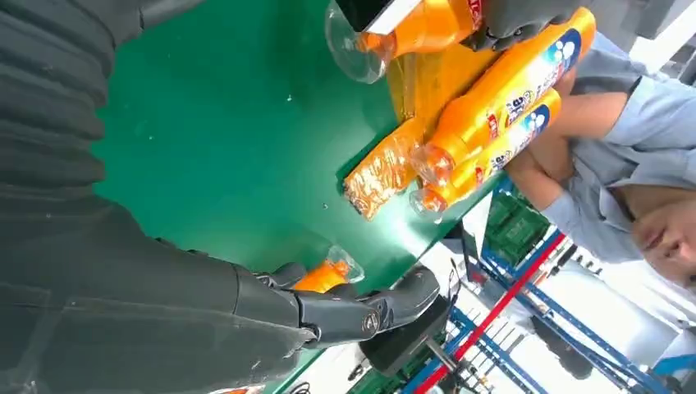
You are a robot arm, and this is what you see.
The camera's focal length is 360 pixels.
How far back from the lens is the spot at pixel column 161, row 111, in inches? The spot at pixel column 161, row 111 sits about 9.9 in away.
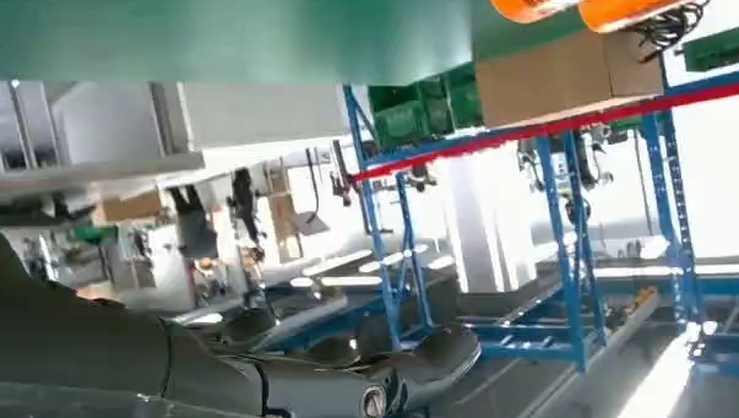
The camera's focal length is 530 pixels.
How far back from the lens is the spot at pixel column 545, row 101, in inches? The spot at pixel column 545, row 101 sits about 32.9 in away.
